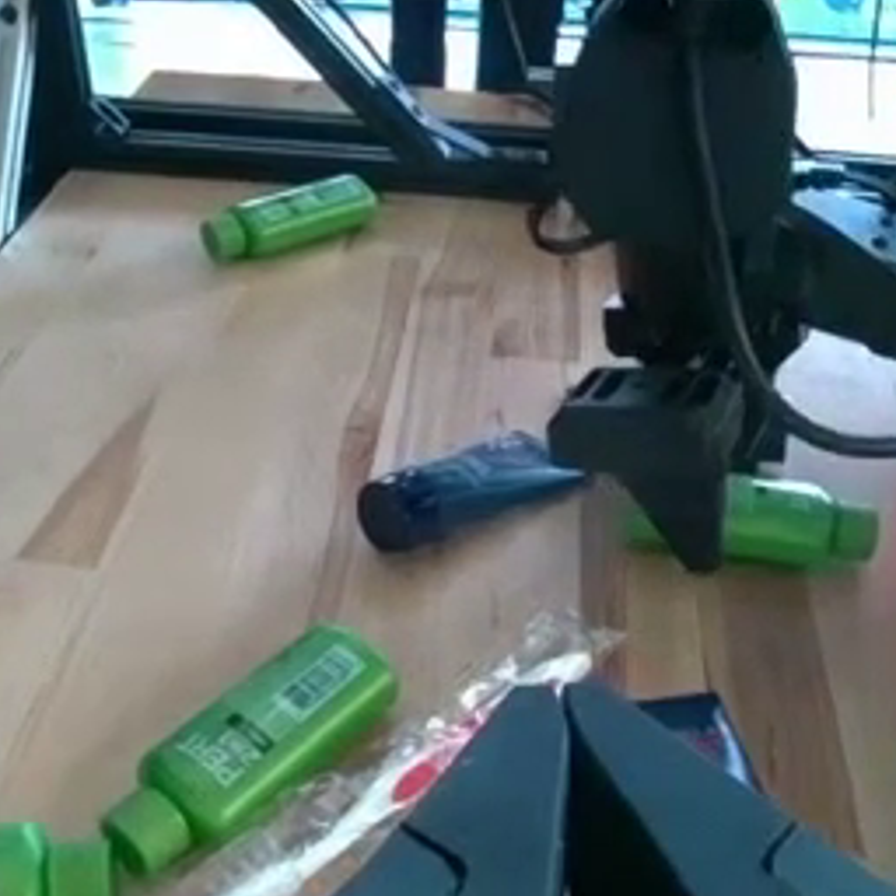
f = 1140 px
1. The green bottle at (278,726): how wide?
Maybe 3.4 centimeters.
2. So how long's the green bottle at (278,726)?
Approximately 9.7 centimeters.
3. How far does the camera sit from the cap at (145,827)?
31.3 centimeters.
